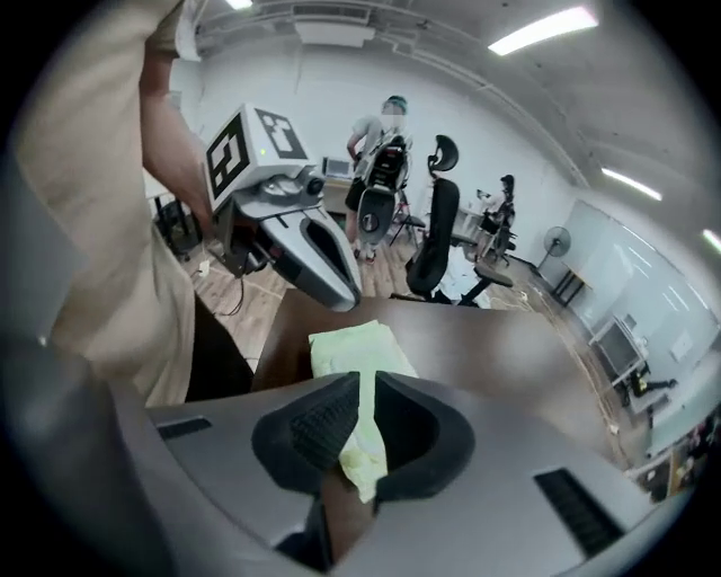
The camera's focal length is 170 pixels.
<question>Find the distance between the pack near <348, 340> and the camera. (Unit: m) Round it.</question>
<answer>0.21</answer>
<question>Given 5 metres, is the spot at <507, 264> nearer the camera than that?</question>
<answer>yes</answer>
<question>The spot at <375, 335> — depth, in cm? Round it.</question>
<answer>22</answer>
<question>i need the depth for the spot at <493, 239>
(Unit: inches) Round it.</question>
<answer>109</answer>
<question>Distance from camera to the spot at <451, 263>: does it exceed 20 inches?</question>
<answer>yes</answer>
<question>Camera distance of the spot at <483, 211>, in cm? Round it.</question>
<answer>287</answer>
